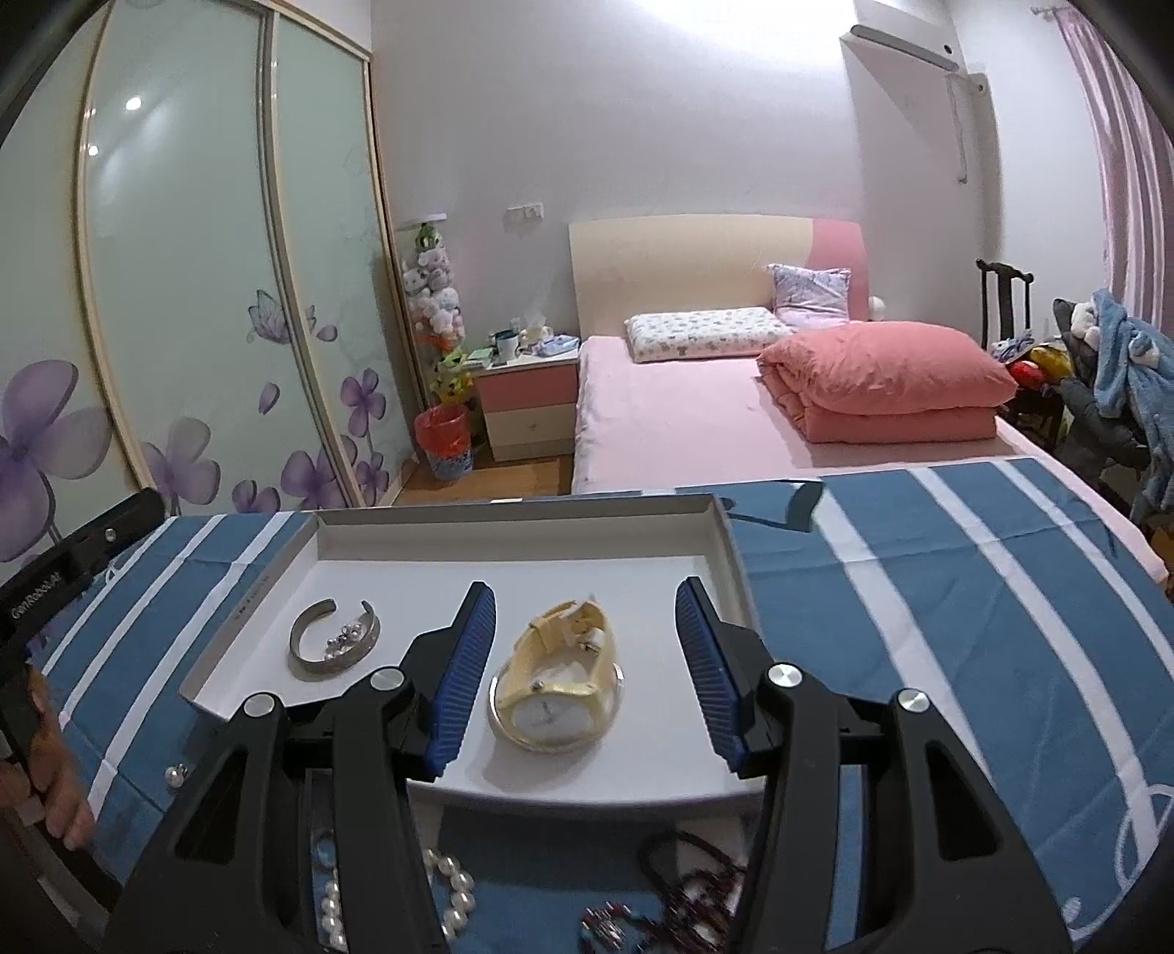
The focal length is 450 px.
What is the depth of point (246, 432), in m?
1.050
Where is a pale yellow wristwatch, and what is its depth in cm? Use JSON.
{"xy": [556, 693], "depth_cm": 17.3}
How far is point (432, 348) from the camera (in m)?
2.034
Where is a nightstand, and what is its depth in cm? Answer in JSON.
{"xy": [527, 395], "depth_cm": 193.1}
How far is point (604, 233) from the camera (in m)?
1.858
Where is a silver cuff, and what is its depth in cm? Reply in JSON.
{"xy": [352, 643], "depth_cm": 24.8}
